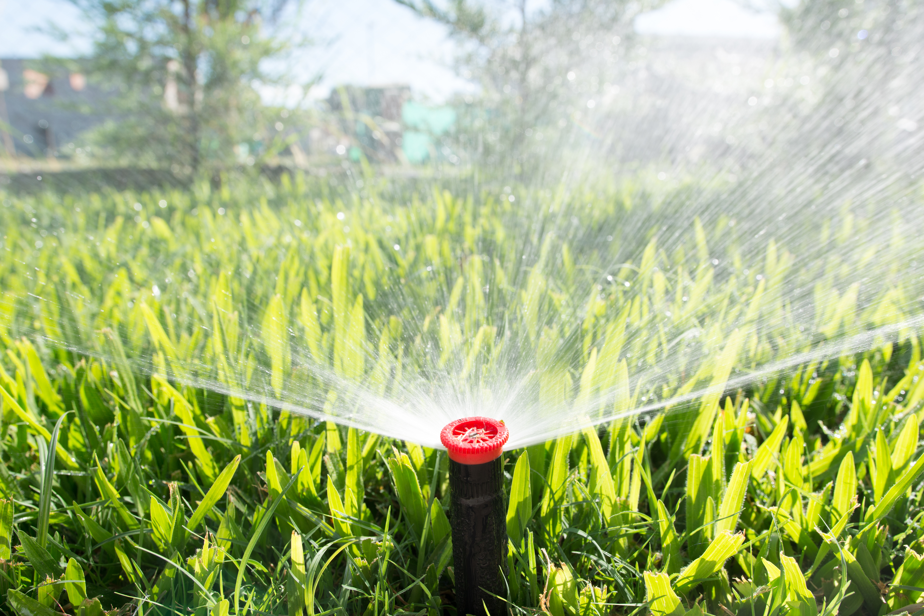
closest to cam between point (377, 494) and the red plastic nozzle? The red plastic nozzle
closest to cam between point (697, 395) and the grass blade @ (48, 485)? The grass blade @ (48, 485)
What distance separates the red plastic nozzle @ (474, 440) from the grass blade @ (48, 485)? About 17.9 cm
How far does the camera sit from point (613, 408)? About 30.3 cm
how far point (377, 494) from point (613, 408) About 12.0 cm
How far back from the lens is point (363, 410)? About 30.8 cm
